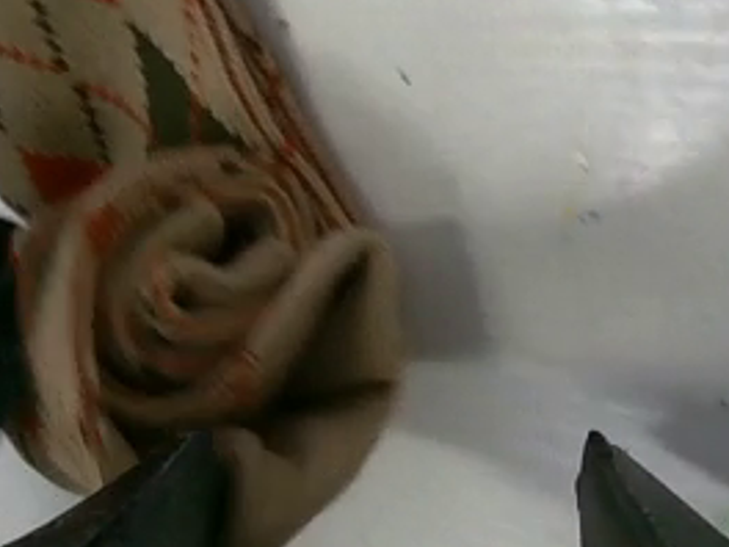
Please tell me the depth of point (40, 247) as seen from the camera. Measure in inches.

~7.0 inches

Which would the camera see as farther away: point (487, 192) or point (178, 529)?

point (487, 192)

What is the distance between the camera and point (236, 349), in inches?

~6.7 inches

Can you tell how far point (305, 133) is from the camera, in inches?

~7.1 inches

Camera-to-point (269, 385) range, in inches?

~6.7 inches

